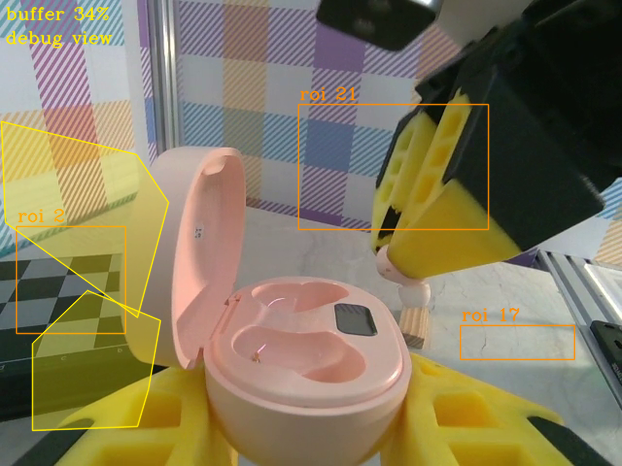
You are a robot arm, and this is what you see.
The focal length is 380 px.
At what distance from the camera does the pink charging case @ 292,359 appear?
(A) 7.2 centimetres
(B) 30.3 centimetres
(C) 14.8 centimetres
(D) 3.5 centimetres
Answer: A
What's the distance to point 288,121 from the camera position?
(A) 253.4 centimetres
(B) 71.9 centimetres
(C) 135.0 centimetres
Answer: B
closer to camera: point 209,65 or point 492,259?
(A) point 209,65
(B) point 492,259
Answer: B
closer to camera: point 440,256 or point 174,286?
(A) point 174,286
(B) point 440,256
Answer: A
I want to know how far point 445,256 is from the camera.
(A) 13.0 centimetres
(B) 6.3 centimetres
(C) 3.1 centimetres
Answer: A
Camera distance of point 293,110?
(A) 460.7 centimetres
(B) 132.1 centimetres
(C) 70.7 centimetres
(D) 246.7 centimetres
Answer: C
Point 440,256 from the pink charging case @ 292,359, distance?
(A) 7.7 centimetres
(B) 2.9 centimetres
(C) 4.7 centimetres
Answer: A
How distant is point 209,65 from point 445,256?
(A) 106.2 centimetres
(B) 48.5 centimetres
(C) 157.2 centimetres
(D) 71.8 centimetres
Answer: D
